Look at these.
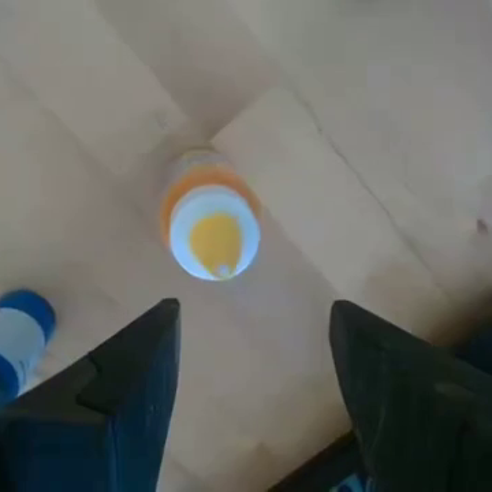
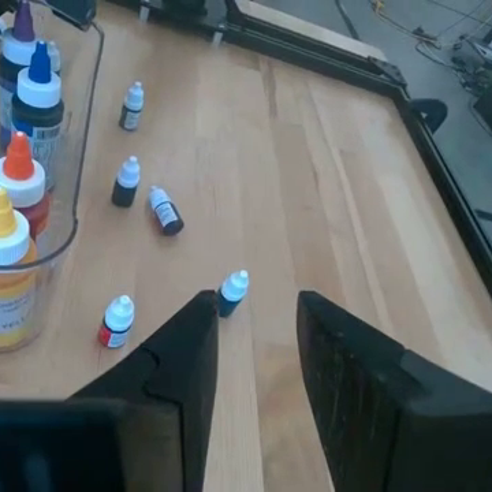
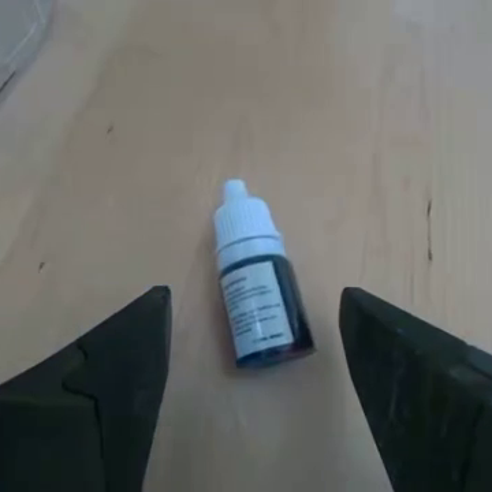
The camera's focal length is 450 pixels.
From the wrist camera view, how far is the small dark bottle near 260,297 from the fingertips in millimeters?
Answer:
12mm
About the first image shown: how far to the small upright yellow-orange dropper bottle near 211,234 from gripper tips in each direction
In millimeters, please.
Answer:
Left: 12mm, up: 14mm and forward: 25mm
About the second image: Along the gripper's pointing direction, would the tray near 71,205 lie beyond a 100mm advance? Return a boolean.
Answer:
True
